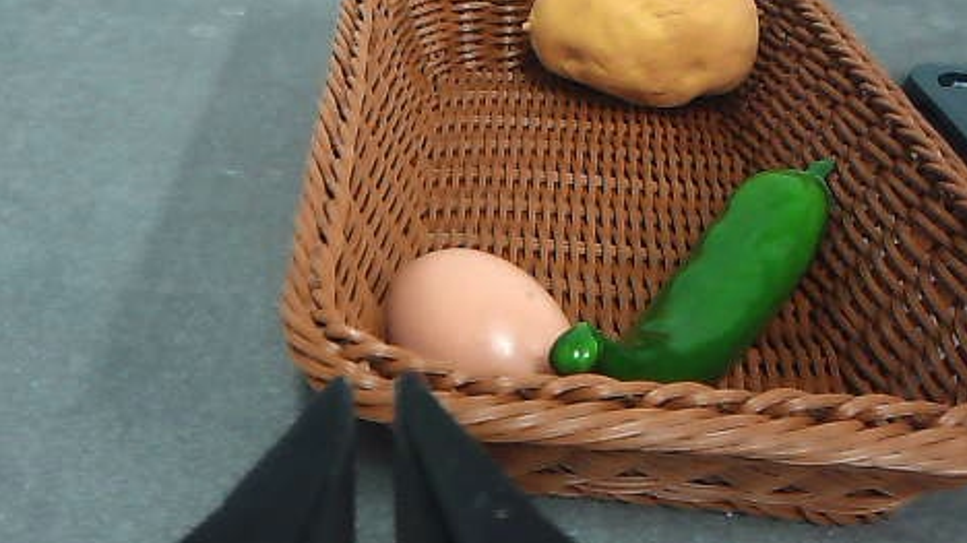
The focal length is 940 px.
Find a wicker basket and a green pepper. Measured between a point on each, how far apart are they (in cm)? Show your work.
Wicker basket: at (775, 434), depth ≈ 19.6 cm
Green pepper: at (715, 306), depth ≈ 26.6 cm
Offset in the image plane ≈ 2.1 cm
Depth offset = 26.6 - 19.6 = 7.0 cm
Total distance = √(offset in the image plane² + depth offset²) = √(2.1² + 7.0²) = 7.3 cm
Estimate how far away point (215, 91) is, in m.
0.43
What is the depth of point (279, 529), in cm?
8.5
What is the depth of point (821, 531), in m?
0.25
